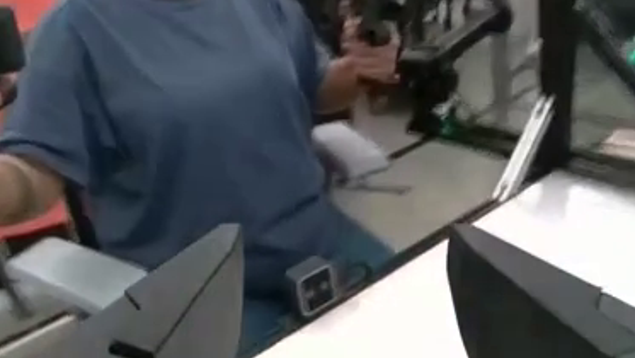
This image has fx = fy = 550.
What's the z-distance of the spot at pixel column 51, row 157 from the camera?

It's roughly 58.7 cm from the lens.

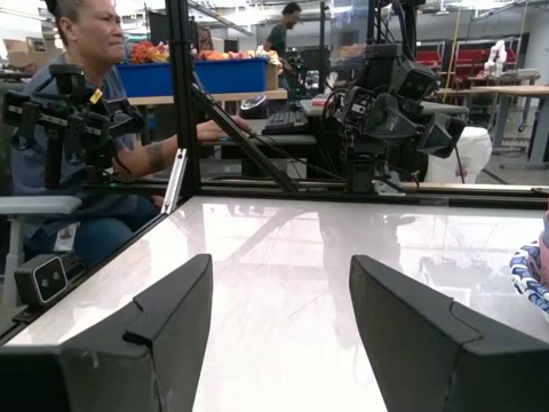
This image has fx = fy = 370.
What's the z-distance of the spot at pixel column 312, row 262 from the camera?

It's roughly 52.8 cm from the lens.

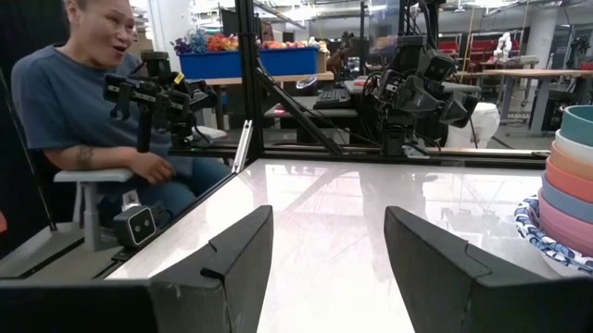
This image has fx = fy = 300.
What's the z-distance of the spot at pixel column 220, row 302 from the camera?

It's roughly 5.6 cm from the lens.

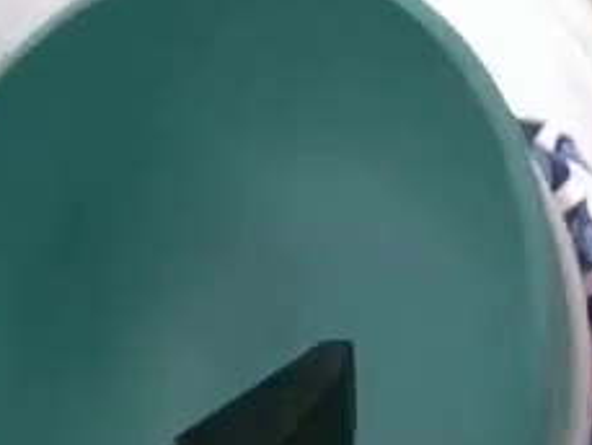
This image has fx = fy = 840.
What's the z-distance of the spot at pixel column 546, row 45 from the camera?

It's roughly 32.6 cm from the lens.

